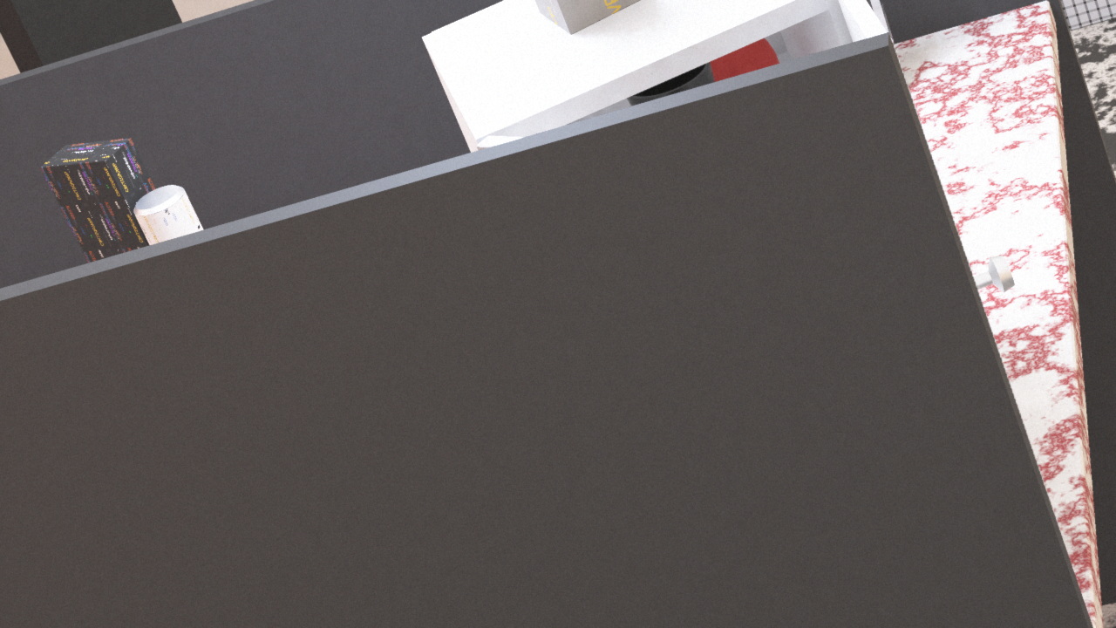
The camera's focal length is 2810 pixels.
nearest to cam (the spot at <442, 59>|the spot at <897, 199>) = the spot at <897, 199>
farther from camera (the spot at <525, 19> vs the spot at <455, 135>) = the spot at <455, 135>
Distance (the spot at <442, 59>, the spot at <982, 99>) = 2.6 feet
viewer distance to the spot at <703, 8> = 6.8 feet
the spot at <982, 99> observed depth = 9.2 feet
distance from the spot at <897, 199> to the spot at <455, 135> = 4.6 feet
